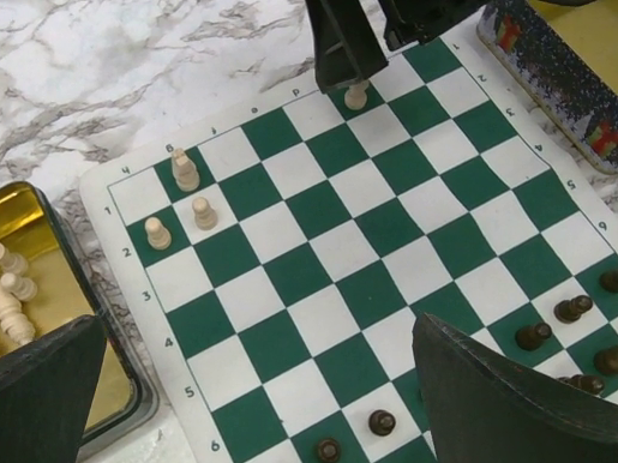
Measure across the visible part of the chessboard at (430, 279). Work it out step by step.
Physical span ~ 33.4 cm
Edge pixels: (169, 399), (601, 202)
Span in the image = sqrt((601 - 169)**2 + (399 - 202)**2) = 475 px
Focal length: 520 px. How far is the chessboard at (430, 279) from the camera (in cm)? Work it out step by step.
Depth = focal length * physical span / span in the image = 520 * 33.4 / 475 = 36.6 cm
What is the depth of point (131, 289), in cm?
36.1
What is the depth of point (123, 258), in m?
0.370
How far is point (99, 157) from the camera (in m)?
0.402
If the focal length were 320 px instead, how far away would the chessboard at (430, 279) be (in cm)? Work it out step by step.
Depth = focal length * physical span / span in the image = 320 * 33.4 / 475 = 22.5 cm
